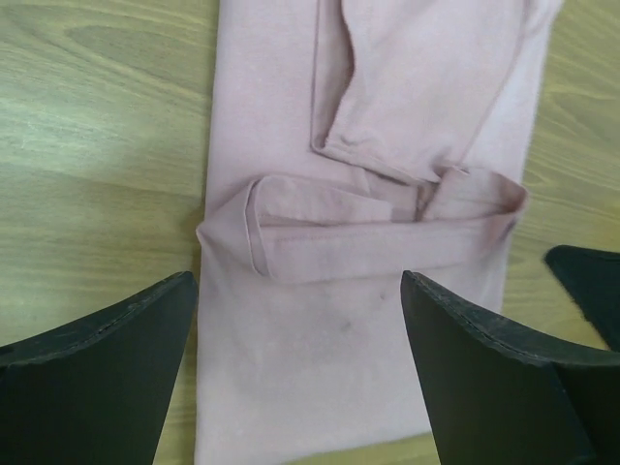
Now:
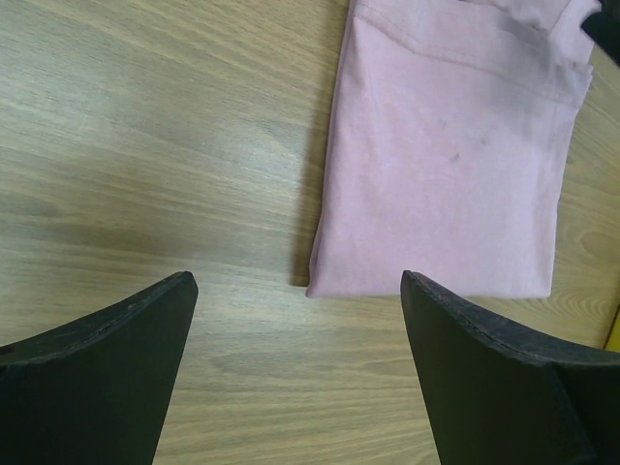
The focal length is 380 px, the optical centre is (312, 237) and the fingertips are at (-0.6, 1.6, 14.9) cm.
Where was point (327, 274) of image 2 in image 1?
out of view
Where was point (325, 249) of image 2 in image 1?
[199, 448]
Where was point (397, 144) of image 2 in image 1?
[274, 327]
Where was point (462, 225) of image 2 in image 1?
[367, 384]
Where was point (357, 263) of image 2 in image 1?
[240, 450]
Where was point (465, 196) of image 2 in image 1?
[366, 357]
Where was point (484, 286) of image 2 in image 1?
[405, 431]
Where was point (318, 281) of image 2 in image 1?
out of view
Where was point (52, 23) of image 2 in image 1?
out of view
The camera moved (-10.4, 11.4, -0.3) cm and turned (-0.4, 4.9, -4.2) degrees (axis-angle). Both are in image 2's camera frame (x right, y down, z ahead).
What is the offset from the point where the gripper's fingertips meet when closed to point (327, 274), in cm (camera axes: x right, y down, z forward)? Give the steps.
In image 1: out of view, so can't triangulate
Estimated depth ≈ 22.5 cm
Right of the camera = (x − centre x) × depth / focal length = (327 − 312) × 22.5 / 380 = 0.9 cm
Down from the camera = (y − centre y) × depth / focal length = (274 − 237) × 22.5 / 380 = 2.2 cm
From the fingertips = (right, down, depth) − fingertips = (0.9, 2.2, 22.5) − (-0.6, 1.6, 14.9) = (1.5, 0.6, 7.6) cm
Is that point where the fingertips would close? no
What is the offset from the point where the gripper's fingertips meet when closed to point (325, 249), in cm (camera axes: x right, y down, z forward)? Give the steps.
In image 1: (199, 448)
Lens distortion: small
With the camera's turn undone = (199, 448) rotated by (0.4, -4.9, 4.2) degrees = (147, 441)
Disparity in y = 441 − 249 = 192 px
Pixels from centre = 441 − 237 = 204 px
Depth = (focal length × move down − pixels from centre × move ahead) / disparity = (380 × 11.4 − 204 × (-0.3)) / 192 = (4332 − (-61.2)) / 192 = 4393.2 / 192 = 22.9 cm
Right of the camera = (x − centre x) × depth / focal length = (325 − 312) × 22.9 / 380 = 0.8 cm
Down from the camera = (y − centre y) × depth / focal length = (249 − 237) × 22.9 / 380 = 0.7 cm
From the fingertips = (right, down, depth) − fingertips = (0.8, 0.7, 22.9) − (-0.6, 1.6, 14.9) = (1.4, -0.9, 8.0) cm
Is that point where the fingertips would close? no
